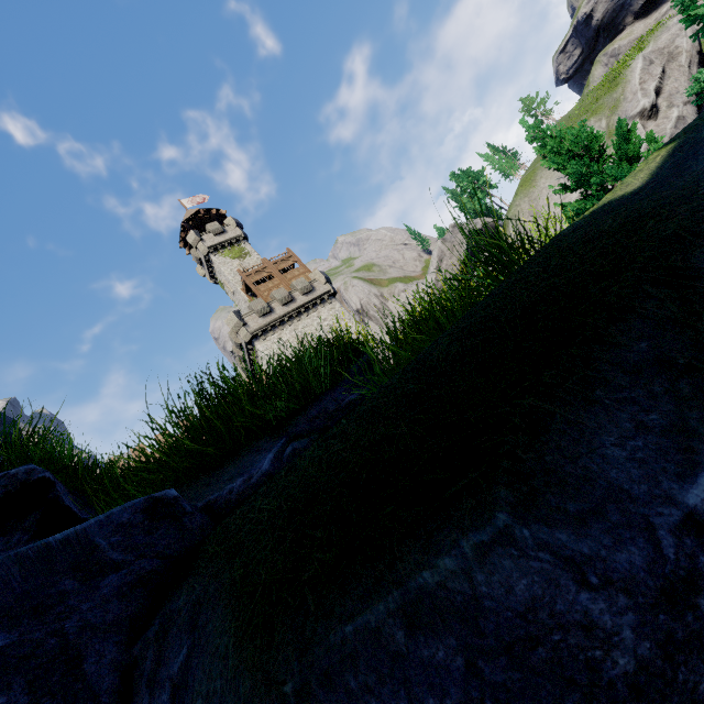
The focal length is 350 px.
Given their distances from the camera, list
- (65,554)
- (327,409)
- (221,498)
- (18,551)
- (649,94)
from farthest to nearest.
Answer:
(649,94), (327,409), (221,498), (65,554), (18,551)

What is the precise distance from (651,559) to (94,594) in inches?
85.0

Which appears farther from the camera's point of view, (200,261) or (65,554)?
(200,261)

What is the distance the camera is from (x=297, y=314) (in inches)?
1400

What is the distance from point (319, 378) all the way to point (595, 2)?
8892 cm

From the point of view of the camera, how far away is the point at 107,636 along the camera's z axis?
1.54m

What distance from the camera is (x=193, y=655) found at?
1404 millimetres

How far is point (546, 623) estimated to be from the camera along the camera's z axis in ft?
2.38

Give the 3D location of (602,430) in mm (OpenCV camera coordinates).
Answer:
(682, 214, 959)

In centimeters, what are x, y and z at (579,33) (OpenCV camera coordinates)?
(4086, -5728, 6331)

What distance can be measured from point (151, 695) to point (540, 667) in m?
1.60

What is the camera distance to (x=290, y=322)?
3469 cm

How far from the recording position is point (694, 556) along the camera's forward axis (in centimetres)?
71

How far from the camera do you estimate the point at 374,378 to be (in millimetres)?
3506

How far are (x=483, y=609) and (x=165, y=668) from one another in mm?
1465

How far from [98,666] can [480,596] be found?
1629 millimetres

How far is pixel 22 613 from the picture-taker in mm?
1407

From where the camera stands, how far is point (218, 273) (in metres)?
43.6

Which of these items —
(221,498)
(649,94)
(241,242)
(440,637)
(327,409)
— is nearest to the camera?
(440,637)

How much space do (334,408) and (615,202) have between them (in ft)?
8.81

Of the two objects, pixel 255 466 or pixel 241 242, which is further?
pixel 241 242

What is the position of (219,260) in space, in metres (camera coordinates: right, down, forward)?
(-15.86, -10.99, 42.12)

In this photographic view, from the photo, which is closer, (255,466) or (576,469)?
(576,469)
